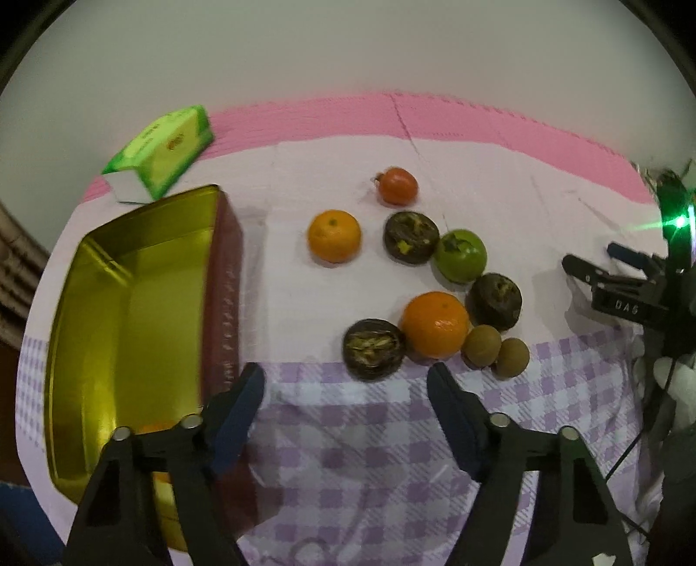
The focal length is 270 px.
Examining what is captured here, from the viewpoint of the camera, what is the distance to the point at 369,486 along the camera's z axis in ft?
0.410

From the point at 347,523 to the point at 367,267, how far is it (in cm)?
17.1

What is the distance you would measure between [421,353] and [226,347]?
0.111 m

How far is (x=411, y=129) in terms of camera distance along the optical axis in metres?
0.280

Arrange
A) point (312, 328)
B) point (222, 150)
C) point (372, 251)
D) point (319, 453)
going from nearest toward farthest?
point (319, 453) → point (312, 328) → point (372, 251) → point (222, 150)

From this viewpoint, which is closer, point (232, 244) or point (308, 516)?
point (308, 516)

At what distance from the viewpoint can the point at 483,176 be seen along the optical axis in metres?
0.238

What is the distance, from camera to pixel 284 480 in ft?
0.416

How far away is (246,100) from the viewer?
0.328 metres

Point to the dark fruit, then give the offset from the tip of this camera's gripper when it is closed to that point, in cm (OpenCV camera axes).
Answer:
(374, 348), offset (1.5, -0.7, 1.2)

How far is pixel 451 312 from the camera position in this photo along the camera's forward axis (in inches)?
5.50

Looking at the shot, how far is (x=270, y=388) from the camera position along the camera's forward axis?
15.3 cm

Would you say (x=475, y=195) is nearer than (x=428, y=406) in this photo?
No

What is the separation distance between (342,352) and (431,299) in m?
0.062

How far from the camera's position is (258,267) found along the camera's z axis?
0.193 m

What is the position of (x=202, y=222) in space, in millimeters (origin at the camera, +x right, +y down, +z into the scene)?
(-122, -63, 199)

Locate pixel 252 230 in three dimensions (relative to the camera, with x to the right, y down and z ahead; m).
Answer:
(-0.078, -0.055, 0.210)

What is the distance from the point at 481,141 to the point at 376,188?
0.195m
